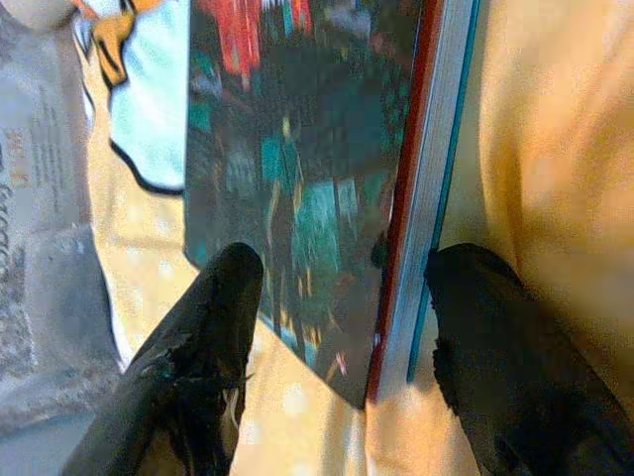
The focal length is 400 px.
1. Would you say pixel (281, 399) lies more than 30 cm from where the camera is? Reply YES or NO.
NO.
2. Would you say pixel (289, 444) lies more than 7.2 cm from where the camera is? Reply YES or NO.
YES.
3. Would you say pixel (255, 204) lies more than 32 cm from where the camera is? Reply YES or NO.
NO.
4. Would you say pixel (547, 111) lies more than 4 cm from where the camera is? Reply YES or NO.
YES.
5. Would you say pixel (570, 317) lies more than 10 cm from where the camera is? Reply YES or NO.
NO.
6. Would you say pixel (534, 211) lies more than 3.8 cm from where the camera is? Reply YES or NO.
YES.
